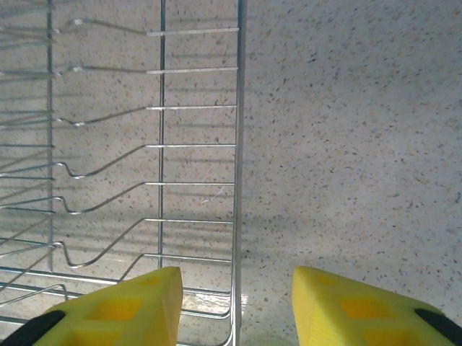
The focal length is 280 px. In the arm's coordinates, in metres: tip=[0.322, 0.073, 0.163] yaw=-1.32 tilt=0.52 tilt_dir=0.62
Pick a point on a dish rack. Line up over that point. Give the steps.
Dish rack: pixel (123, 90)
Spot straight below the gripper: (271, 220)
Offset right in the picture ≈ -0.136 m
Offset up in the picture ≈ 0.121 m
Picture right, in the arm's axes = (cos(yaw), sin(yaw)) = (cos(-1.32), sin(-1.32)) = (0.248, -0.969)
Picture up, in the arm's axes = (-sin(yaw), cos(yaw)) = (0.969, 0.248)
Move = offset right × picture right + offset up × picture up = -0.136 × (0.248, -0.969) + 0.121 × (0.969, 0.248) = (0.084, 0.162) m
Goal = tip + move = (0.322, 0.073) + (0.084, 0.162) = (0.406, 0.235) m
Length of the move = √(0.084² + 0.162²) = 0.182 m
Lined up before the move (within 0.02 m)? 0.182 ≥ 0.02, so no
